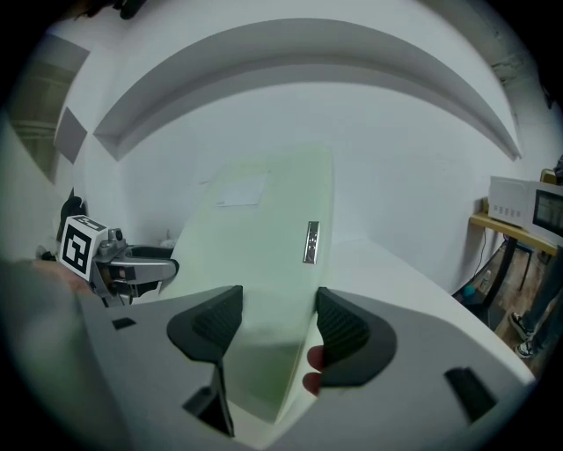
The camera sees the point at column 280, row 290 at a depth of 97 millimetres.
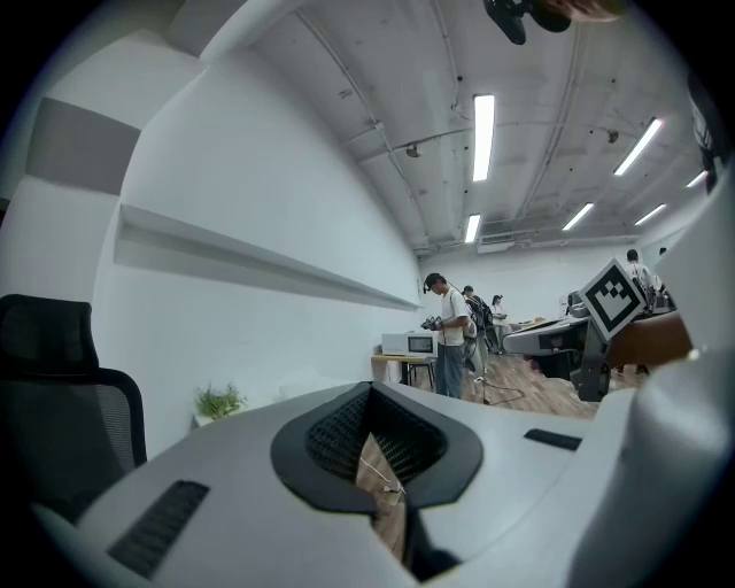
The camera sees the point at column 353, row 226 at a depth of 1576 millimetres.
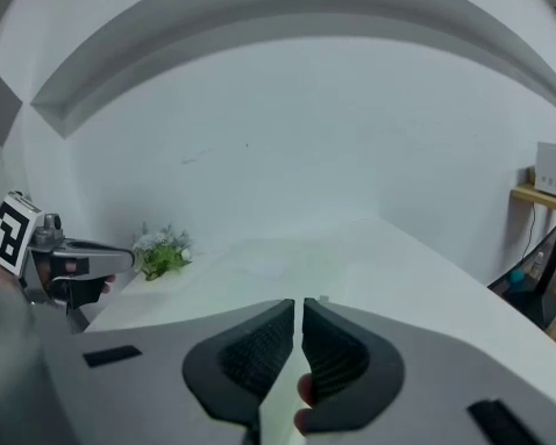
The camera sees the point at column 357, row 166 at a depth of 451 millimetres.
